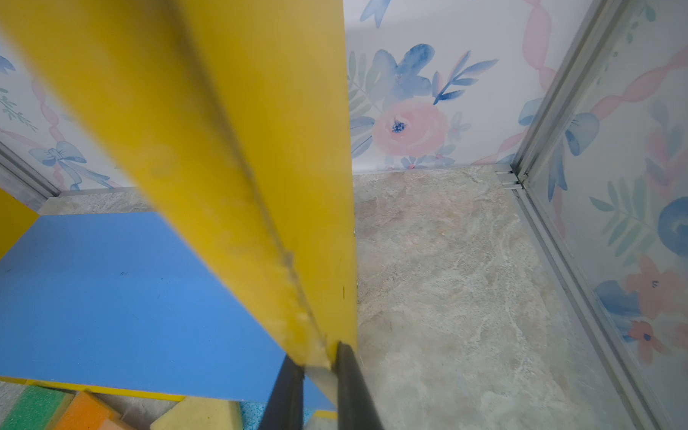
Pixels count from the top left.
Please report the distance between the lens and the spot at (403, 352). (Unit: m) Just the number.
0.354
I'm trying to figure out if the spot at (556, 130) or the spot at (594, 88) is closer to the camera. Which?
spot at (594, 88)
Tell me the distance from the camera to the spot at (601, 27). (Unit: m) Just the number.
0.378
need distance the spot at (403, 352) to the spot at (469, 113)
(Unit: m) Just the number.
0.408
